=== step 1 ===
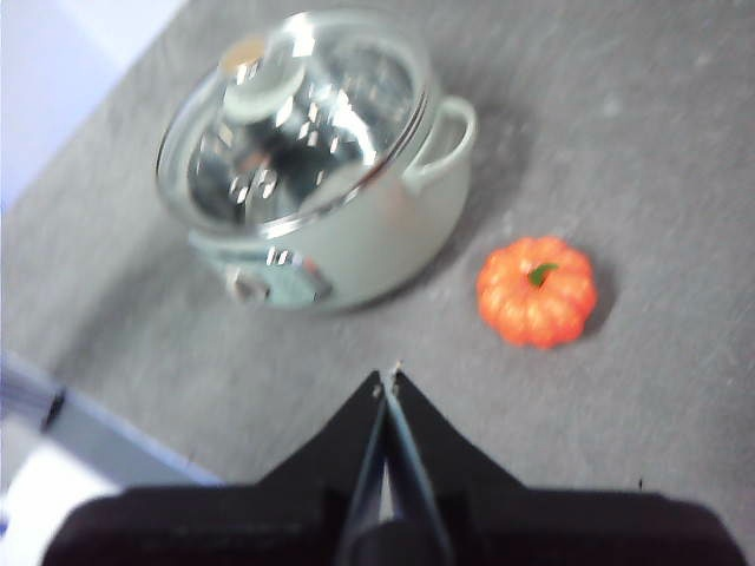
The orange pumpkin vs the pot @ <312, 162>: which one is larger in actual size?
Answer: The pot
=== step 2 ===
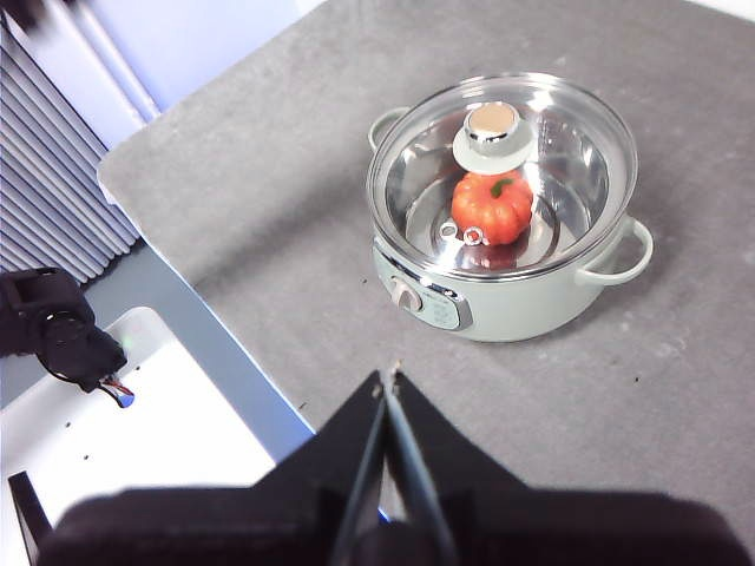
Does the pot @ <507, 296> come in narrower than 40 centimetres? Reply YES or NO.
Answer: YES
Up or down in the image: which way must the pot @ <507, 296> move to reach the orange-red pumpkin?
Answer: Up
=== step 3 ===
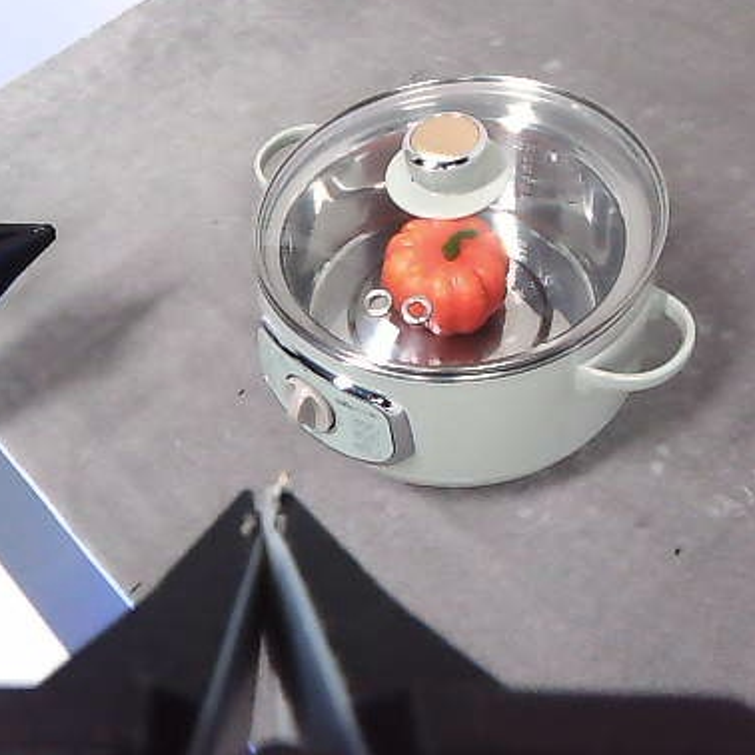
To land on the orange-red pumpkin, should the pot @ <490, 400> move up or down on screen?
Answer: Up
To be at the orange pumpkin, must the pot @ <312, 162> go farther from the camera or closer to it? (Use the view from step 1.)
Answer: Closer
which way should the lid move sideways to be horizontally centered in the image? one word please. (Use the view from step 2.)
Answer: Left
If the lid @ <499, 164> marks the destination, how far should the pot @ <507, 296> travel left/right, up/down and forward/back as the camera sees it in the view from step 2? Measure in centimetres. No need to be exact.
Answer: 1 centimetre to the left; 11 centimetres up; 0 centimetres forward
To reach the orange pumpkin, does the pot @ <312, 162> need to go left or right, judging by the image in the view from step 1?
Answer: Right
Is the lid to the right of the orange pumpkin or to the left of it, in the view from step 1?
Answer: Left
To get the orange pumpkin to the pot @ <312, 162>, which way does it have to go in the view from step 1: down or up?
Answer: Up
